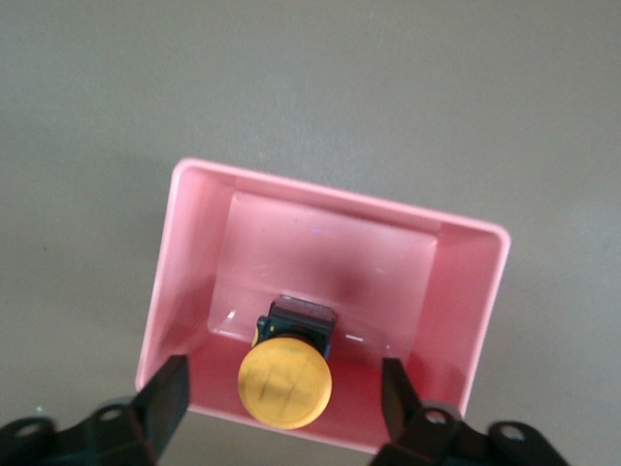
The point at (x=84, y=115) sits two hundred twenty-eight millimetres from the camera.
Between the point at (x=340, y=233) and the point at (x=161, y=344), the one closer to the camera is the point at (x=161, y=344).
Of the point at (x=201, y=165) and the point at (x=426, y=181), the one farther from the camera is the point at (x=426, y=181).
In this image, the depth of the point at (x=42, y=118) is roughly two hundred twenty-nine millimetres.
